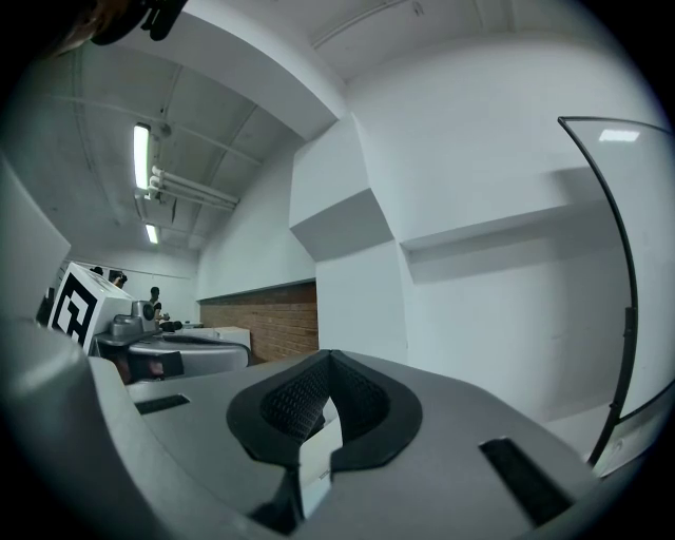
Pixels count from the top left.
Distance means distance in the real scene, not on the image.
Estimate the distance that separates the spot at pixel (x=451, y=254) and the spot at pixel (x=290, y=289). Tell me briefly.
Close to 41.5 inches.
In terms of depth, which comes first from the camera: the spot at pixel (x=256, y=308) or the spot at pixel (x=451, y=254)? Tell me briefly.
The spot at pixel (x=451, y=254) is nearer.
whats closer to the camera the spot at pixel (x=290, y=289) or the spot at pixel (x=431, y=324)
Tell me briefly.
The spot at pixel (x=431, y=324) is the nearer one.
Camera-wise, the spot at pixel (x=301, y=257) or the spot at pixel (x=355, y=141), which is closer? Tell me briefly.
The spot at pixel (x=355, y=141) is closer.
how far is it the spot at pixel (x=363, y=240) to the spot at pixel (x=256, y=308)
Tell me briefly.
The distance is about 54.5 inches.
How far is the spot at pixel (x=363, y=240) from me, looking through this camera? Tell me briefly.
23.7 inches, roughly.
